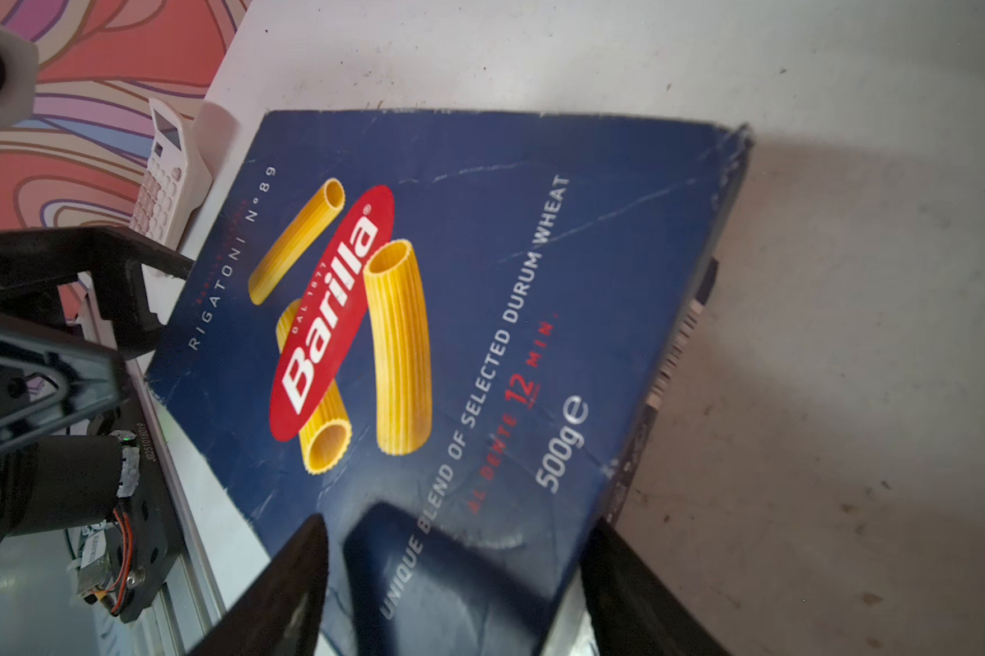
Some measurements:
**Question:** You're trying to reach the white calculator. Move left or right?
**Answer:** Left.

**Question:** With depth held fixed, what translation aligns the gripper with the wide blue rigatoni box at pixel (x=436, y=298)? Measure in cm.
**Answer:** Left: 0.1 cm and up: 4.5 cm.

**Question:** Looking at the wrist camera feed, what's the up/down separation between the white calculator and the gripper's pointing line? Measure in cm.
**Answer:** Up: 3.3 cm.

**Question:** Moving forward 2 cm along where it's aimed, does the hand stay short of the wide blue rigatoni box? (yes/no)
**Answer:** Yes.

